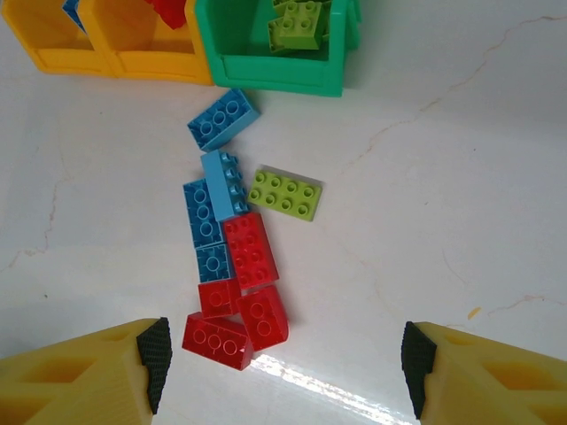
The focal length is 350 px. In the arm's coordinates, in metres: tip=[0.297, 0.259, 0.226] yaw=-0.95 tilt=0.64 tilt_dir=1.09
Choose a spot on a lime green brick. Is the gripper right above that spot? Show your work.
Lime green brick: at (282, 194)
Where the gripper would land: (366, 276)
Error right in the picture ≈ -0.072 m
Error up in the picture ≈ 0.071 m
Picture right, in the arm's axes = (cos(yaw), sin(yaw)) = (cos(-0.95), sin(-0.95)) = (0.582, -0.813)
Picture up, in the arm's axes = (-sin(yaw), cos(yaw)) = (0.813, 0.582)
Move = error right * picture right + error up * picture up = -0.072 * (0.582, -0.813) + 0.071 * (0.813, 0.582) = (0.016, 0.100) m
Target = tip + move = (0.297, 0.259) + (0.016, 0.100) = (0.313, 0.359) m
Length of the move = sqrt(0.016^2 + 0.100^2) = 0.101 m
Lined up (within 0.02 m)? 0.101 >= 0.02, so no
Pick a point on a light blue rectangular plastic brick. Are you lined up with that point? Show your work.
Light blue rectangular plastic brick: at (223, 177)
Where the gripper would land: (366, 276)
Error right in the picture ≈ -0.120 m
Error up in the picture ≈ 0.085 m
Picture right, in the arm's axes = (cos(yaw), sin(yaw)) = (cos(-0.95), sin(-0.95)) = (0.582, -0.813)
Picture up, in the arm's axes = (-sin(yaw), cos(yaw)) = (0.813, 0.582)
Move = error right * picture right + error up * picture up = -0.120 * (0.582, -0.813) + 0.085 * (0.813, 0.582) = (-0.001, 0.147) m
Target = tip + move = (0.297, 0.259) + (-0.001, 0.147) = (0.296, 0.406) m
Length of the move = sqrt((-0.001)^2 + 0.147^2) = 0.147 m
Lined up (within 0.02 m)? 0.147 >= 0.02, so no
